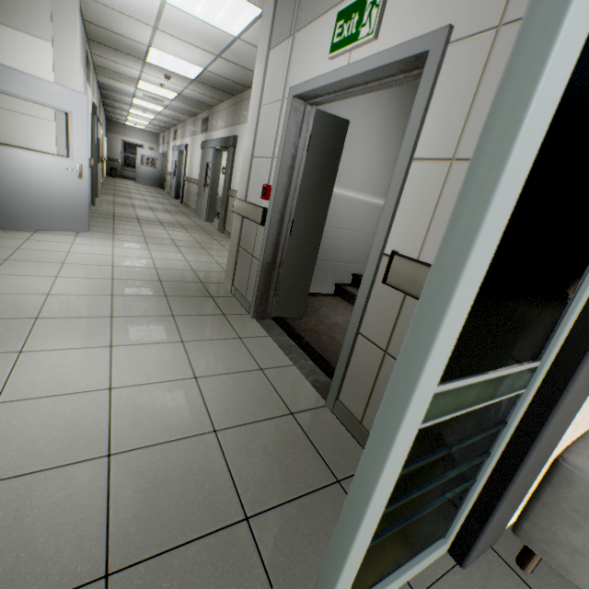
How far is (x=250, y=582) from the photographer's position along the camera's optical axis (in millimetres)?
1050

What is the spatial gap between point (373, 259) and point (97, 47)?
7871mm

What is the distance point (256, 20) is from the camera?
3.79 meters

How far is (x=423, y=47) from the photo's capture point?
4.73ft

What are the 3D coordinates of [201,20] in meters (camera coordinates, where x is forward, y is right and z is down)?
(4.08, -1.29, -3.79)

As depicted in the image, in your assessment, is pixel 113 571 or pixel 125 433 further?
pixel 125 433

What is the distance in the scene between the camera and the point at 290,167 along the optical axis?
8.97 feet

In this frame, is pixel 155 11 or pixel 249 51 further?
pixel 249 51

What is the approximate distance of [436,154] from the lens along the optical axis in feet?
4.60

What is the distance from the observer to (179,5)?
3803 millimetres

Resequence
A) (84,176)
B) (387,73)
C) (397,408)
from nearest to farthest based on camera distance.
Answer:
(397,408), (387,73), (84,176)

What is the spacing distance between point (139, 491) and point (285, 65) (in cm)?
329

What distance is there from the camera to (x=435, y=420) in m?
0.75

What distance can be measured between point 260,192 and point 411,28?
185 cm

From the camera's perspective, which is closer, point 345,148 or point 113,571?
point 113,571

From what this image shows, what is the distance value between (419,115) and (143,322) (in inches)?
99.4

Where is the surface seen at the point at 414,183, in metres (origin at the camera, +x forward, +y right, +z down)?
(1.50, 0.61, -0.57)

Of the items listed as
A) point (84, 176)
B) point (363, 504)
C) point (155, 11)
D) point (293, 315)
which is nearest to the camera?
point (363, 504)

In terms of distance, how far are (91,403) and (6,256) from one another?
2912 millimetres

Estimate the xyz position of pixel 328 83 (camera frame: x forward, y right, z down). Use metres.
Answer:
(2.09, 0.24, -1.50)

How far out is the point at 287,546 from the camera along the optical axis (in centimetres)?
118

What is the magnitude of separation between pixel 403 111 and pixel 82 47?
17.9 feet

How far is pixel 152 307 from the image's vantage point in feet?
9.50
